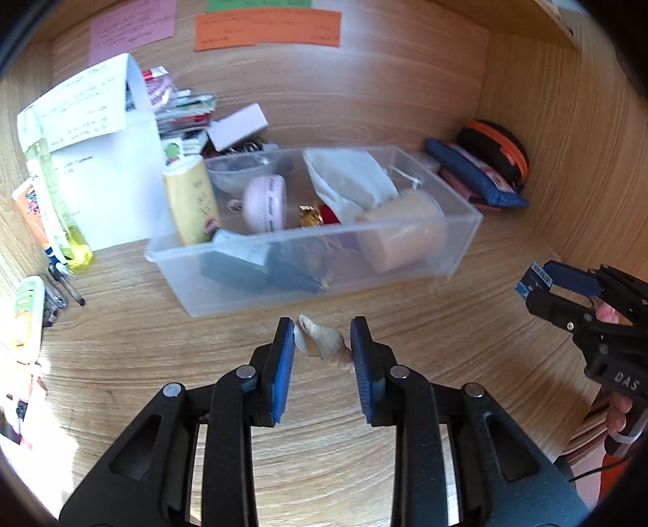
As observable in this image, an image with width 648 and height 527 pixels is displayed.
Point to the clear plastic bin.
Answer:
[458,247]

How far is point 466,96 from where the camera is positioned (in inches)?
14.08

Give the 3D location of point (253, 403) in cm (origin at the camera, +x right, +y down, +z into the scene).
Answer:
(-2.2, 4.5, 6.8)

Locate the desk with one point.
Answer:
(466, 337)

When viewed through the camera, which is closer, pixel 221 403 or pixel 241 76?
pixel 221 403

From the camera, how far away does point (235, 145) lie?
27.7 cm

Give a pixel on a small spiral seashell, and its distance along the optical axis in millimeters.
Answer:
(320,339), 113 millimeters

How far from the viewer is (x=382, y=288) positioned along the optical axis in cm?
21.9

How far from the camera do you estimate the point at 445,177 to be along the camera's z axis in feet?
1.337

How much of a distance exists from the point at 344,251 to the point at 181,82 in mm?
332

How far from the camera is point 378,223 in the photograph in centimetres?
16.0

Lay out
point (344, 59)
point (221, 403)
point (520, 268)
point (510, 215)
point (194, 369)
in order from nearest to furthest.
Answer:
point (221, 403)
point (194, 369)
point (520, 268)
point (344, 59)
point (510, 215)

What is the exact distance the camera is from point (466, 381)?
15.3 centimetres

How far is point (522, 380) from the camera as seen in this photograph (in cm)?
14.6

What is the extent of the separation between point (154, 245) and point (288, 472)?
0.166 meters

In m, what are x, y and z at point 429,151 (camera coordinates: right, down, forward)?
(0.202, -0.211, 0.409)

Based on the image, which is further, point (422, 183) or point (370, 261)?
point (422, 183)

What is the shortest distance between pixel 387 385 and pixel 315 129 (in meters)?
0.379

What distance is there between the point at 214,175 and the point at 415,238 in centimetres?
23.1

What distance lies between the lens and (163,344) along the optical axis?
160mm
